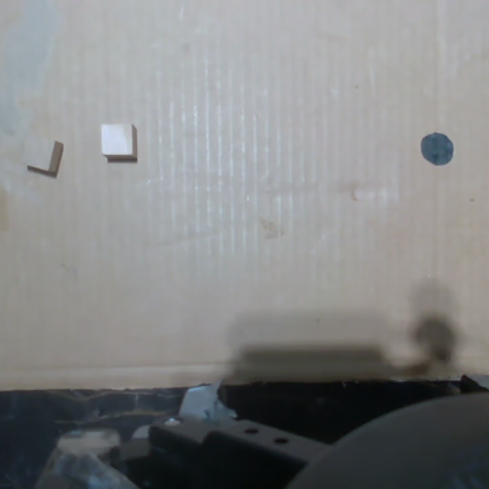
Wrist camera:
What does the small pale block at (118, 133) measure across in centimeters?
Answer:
2.1cm
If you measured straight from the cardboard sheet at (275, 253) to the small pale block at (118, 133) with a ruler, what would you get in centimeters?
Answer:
12.9cm
